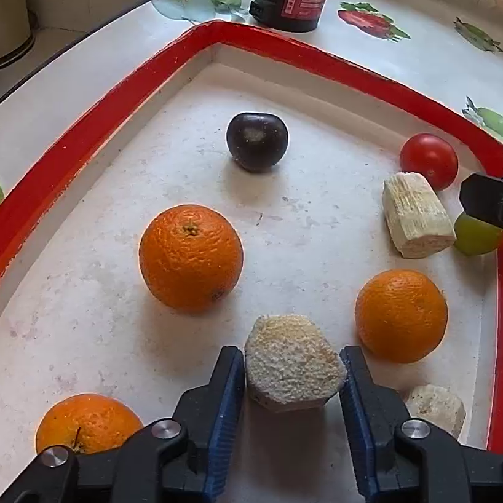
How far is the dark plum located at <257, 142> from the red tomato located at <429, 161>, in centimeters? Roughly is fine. Approximately 9 cm
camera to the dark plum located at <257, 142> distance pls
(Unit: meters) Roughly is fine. Approximately 0.16 m
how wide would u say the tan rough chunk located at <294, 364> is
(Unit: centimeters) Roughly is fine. Approximately 3 cm
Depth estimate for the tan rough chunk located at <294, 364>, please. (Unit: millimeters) Approximately 104 mm
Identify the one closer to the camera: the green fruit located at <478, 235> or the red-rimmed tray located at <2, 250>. The red-rimmed tray
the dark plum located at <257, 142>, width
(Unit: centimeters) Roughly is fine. Approximately 3 cm
